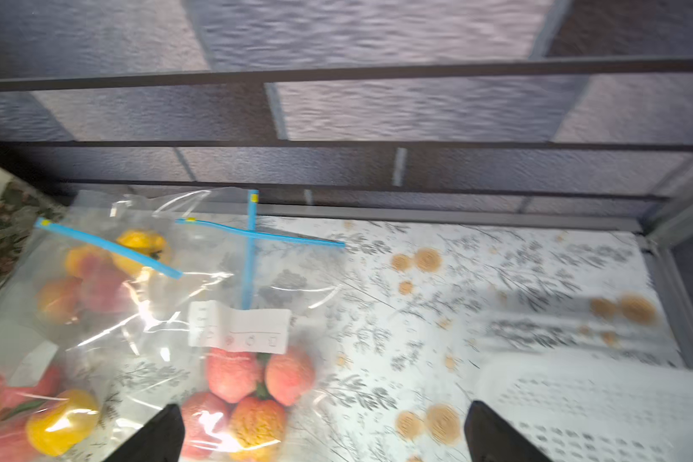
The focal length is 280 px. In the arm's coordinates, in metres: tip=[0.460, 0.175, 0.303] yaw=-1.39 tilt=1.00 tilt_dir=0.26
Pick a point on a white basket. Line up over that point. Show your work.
White basket: pixel (626, 422)
Where the gripper would land: (348, 432)
Error right in the picture ≈ 0.308 m
Error up in the picture ≈ 0.012 m
Picture right, in the arm's axes = (cos(yaw), sin(yaw)) = (cos(-1.39), sin(-1.39)) = (0.180, -0.984)
Picture up, in the arm's axes = (-sin(yaw), cos(yaw)) = (0.984, 0.180)
Move = error right × picture right + error up × picture up = 0.308 × (0.180, -0.984) + 0.012 × (0.984, 0.180) = (0.067, -0.301) m
Goal = tip + move = (0.460, 0.175) + (0.067, -0.301) = (0.527, -0.126) m
Distance to move = √(0.067² + (-0.301)²) = 0.308 m
Lined up before the move (within 0.02 m)? 0.308 ≥ 0.02, so no
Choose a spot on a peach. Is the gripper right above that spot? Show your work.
Peach: pixel (234, 369)
Where the gripper would land: (348, 432)
Error right in the picture ≈ -0.134 m
Error up in the picture ≈ 0.059 m
Picture right, in the arm's axes = (cos(yaw), sin(yaw)) = (cos(-1.39), sin(-1.39)) = (0.180, -0.984)
Picture up, in the arm's axes = (-sin(yaw), cos(yaw)) = (0.984, 0.180)
Move = error right × picture right + error up × picture up = -0.134 × (0.180, -0.984) + 0.059 × (0.984, 0.180) = (0.034, 0.142) m
Goal = tip + move = (0.460, 0.175) + (0.034, 0.142) = (0.494, 0.317) m
Distance to move = √(0.034² + 0.142²) = 0.146 m
Lined up (within 0.02 m)? 0.146 ≥ 0.02, so no
